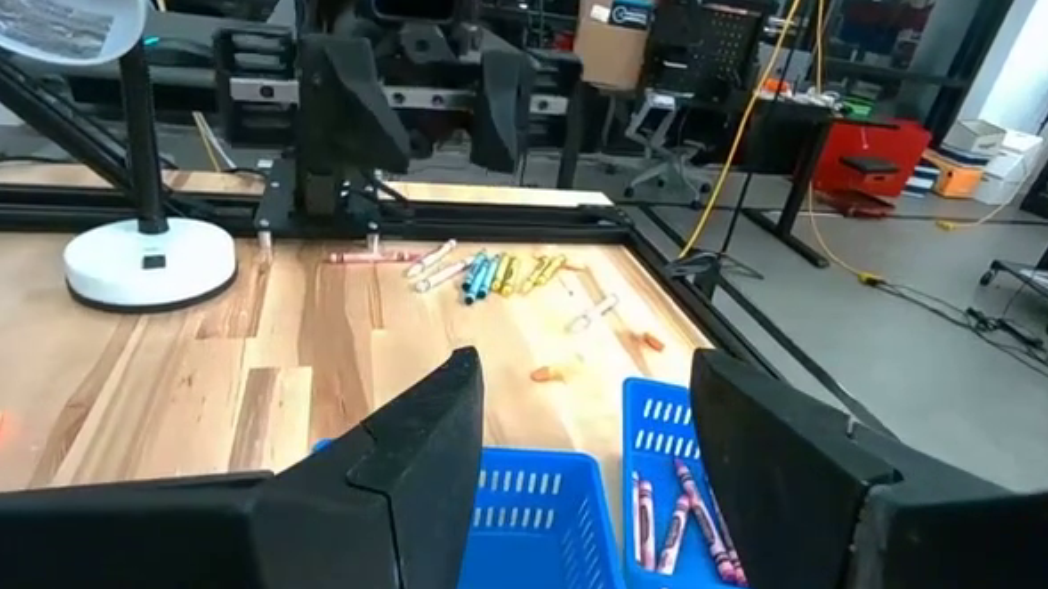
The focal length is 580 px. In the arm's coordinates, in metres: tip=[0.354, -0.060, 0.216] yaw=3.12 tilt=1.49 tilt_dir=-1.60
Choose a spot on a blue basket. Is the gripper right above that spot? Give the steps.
Blue basket: pixel (659, 440)
Spot straight below the gripper: below the image
Gap right in the image: about 0.105 m
Gap up in the image: about 0.226 m
Image right, in the arm's axes = (cos(yaw), sin(yaw)) = (cos(3.12), sin(3.12)) = (-1.000, 0.022)
Image up, in the arm's axes = (-sin(yaw), cos(yaw)) = (-0.022, -1.000)
Move = gap right * image right + gap up * image up = 0.105 * (-1.000, 0.022) + 0.226 * (-0.022, -1.000) = (-0.110, -0.224) m
Target = tip + move = (0.354, -0.060) + (-0.110, -0.224) = (0.244, -0.284) m
Distance to move = sqrt((-0.110)^2 + (-0.224)^2) = 0.250 m
Lined up (within 0.02 m)? 0.250 >= 0.02, so no
